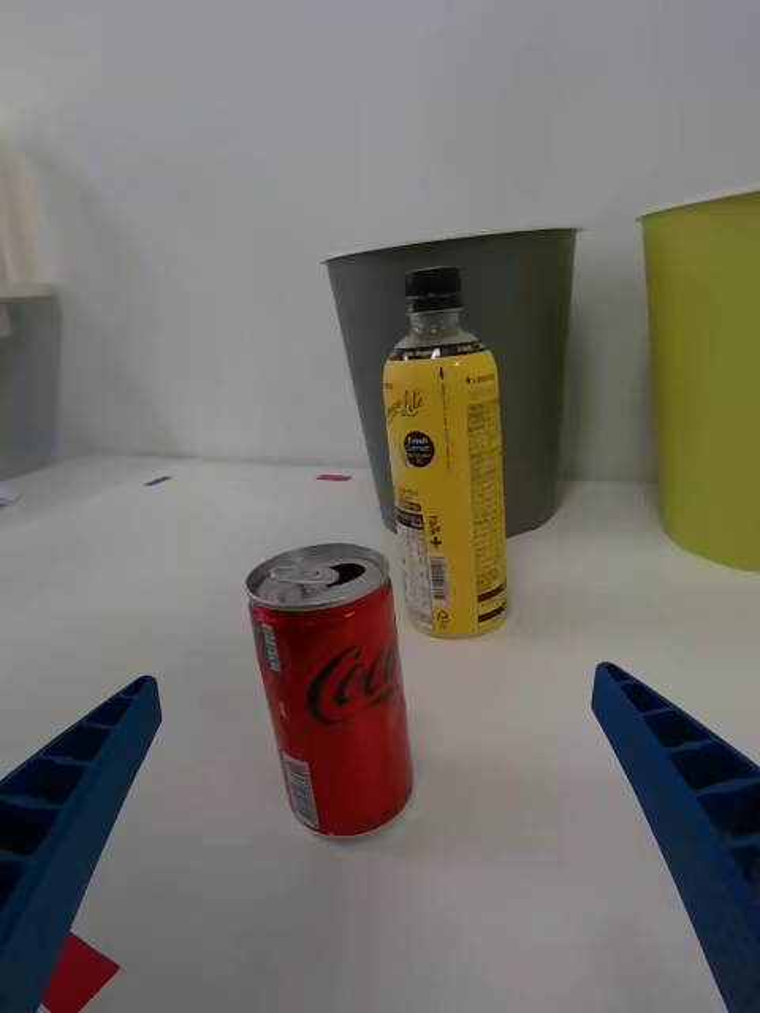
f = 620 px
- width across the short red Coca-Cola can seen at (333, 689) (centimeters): 5
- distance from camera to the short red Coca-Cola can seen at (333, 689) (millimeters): 214
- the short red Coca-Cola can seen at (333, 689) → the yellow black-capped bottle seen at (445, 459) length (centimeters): 15
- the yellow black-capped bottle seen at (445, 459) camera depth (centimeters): 33
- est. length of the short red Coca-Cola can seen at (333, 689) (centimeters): 11
